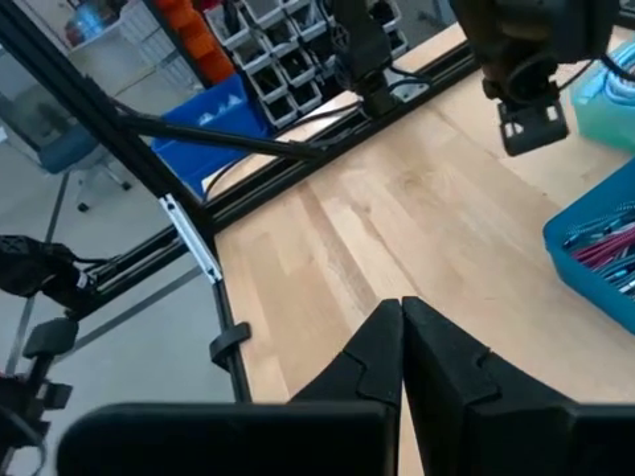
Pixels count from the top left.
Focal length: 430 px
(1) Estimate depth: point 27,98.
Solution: About 315.1 centimeters
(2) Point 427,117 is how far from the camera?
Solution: About 69.7 centimeters
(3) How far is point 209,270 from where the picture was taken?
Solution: About 67.2 centimeters
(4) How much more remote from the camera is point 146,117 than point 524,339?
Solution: About 22.1 centimeters
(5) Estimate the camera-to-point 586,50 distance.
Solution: About 29.6 centimeters
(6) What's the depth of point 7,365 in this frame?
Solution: About 241.4 centimeters
